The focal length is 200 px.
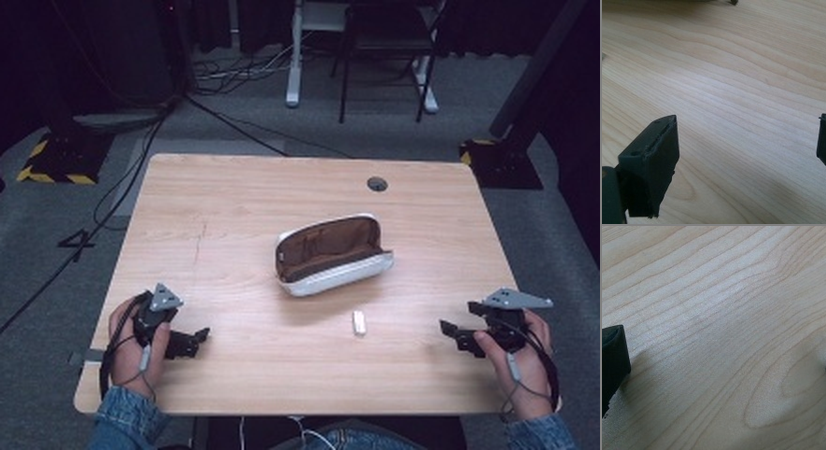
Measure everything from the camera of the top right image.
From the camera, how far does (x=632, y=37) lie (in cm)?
20.7

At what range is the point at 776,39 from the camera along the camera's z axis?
189 millimetres

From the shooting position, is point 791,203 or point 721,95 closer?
point 791,203

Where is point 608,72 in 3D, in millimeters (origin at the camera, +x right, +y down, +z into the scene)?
(-92, -35, 185)

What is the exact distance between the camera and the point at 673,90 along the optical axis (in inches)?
6.65

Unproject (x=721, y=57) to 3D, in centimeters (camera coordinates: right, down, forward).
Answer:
(0.7, -4.9, 18.3)

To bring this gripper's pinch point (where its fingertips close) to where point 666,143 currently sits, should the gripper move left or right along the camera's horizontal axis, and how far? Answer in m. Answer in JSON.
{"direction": "left", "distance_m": 0.037}

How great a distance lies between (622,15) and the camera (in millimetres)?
228

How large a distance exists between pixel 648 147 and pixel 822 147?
73 mm

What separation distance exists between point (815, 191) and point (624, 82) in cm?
16.7

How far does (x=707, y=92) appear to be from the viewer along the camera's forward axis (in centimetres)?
16.4

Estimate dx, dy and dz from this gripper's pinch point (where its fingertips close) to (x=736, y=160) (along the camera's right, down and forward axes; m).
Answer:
(-0.003, 0.026, 0.023)

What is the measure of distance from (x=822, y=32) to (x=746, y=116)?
0.12 m

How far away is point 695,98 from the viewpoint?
0.534 feet

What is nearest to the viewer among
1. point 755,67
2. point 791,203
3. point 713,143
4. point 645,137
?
point 645,137

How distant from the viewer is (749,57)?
0.18m

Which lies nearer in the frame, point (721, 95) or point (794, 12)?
point (721, 95)

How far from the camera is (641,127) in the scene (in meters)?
0.15

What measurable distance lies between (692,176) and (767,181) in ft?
0.16

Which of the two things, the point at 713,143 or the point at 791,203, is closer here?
the point at 791,203

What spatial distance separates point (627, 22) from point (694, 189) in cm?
18.7

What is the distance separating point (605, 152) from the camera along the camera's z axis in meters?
0.15

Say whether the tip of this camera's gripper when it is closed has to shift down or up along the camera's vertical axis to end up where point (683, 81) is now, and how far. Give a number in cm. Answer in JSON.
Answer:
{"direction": "up", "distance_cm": 3.2}

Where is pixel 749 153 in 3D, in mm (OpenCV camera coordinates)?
(24, 28, 136)

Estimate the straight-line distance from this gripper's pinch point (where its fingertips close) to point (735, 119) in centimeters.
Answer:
3.9

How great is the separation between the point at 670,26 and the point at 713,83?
0.290 ft

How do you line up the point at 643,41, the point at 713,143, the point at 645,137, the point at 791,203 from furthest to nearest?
the point at 643,41 > the point at 713,143 > the point at 791,203 > the point at 645,137
